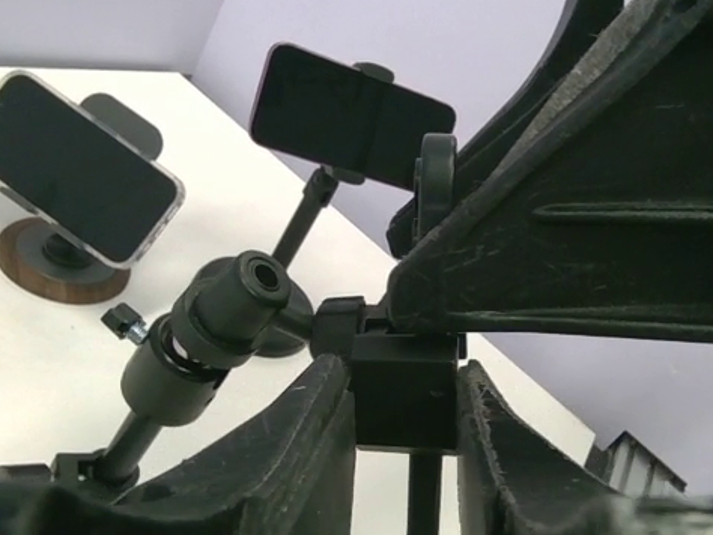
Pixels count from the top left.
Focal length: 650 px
With 12 o'clock as straight ahead, which is closer to the direction of the wooden-base stand @ (x=51, y=277) for a viewer at the camera looking where it looks: 9 o'clock or 3 o'clock?

9 o'clock.

Is the pixel column number of the wooden-base stand @ (x=51, y=277) lower than that of the image's centre column?

Yes.

